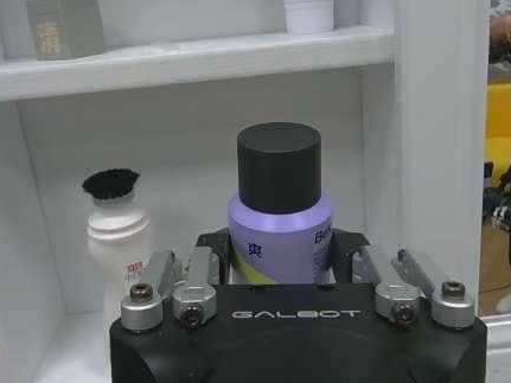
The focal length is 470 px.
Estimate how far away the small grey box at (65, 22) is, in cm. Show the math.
Actual size ≈ 4.3 cm
Edges: (30, 27), (101, 17)
Apparent size = √((101 − 30)² + (27 − 17)²) = 72 px
Depth = focal length × actual size ÷ apparent size = 470 × 4.3 ÷ 72 = 28.1 cm
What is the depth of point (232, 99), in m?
0.355
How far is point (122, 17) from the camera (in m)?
0.333
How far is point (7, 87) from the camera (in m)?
0.262
